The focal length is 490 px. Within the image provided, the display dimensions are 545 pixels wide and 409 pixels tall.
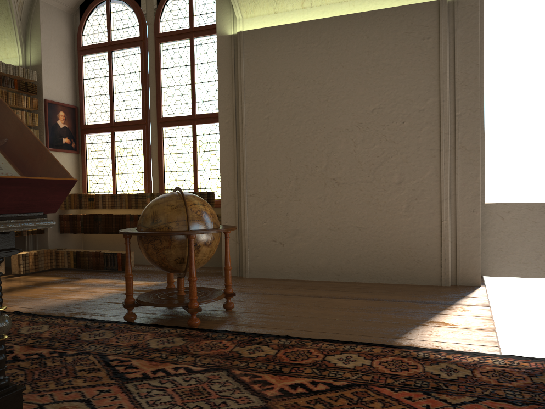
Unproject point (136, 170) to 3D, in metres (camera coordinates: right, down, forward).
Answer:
(-2.74, -0.69, 9.88)

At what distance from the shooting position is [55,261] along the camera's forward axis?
9.37 metres

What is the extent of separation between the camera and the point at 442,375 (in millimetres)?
3364

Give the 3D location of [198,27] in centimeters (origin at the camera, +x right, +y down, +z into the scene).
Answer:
(-139, -332, 924)

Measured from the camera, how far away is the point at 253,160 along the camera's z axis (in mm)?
7871

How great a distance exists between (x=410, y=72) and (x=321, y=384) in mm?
5088

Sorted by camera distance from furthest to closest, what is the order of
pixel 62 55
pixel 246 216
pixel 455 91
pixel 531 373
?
1. pixel 62 55
2. pixel 246 216
3. pixel 455 91
4. pixel 531 373

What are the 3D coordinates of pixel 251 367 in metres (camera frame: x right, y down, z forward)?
(-0.16, 1.22, 3.62)

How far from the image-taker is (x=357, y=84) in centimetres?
723

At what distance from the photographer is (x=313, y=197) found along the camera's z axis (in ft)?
24.6

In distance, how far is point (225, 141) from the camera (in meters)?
8.15

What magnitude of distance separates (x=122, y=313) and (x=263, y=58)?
4.47 meters

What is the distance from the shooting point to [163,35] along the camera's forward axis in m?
9.53

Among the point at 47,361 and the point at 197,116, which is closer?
the point at 47,361

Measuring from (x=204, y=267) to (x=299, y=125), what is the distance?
11.3ft

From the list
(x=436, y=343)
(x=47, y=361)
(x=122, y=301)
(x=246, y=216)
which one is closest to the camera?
(x=47, y=361)

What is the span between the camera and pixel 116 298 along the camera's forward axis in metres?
6.51

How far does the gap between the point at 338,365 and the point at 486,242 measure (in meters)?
4.87

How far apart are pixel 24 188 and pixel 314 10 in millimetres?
5920

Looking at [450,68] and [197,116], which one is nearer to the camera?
[450,68]

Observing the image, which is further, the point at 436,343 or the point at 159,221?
the point at 159,221

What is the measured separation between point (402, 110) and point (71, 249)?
6.73 meters

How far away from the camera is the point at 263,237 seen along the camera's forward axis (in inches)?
308
